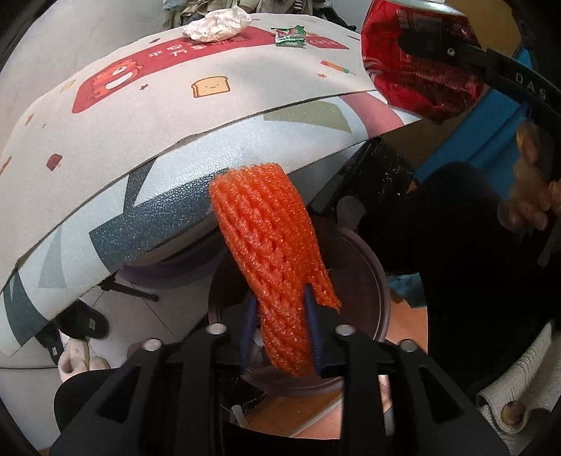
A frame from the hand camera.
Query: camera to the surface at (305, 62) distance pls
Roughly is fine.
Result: ~23 cm
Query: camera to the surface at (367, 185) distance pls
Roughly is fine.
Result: ~81 cm
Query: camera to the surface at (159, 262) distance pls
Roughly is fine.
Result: ~41 cm
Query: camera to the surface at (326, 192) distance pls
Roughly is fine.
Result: ~79 cm
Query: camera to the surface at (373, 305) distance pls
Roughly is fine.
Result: ~30 cm
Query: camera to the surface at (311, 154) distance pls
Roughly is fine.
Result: ~17 cm
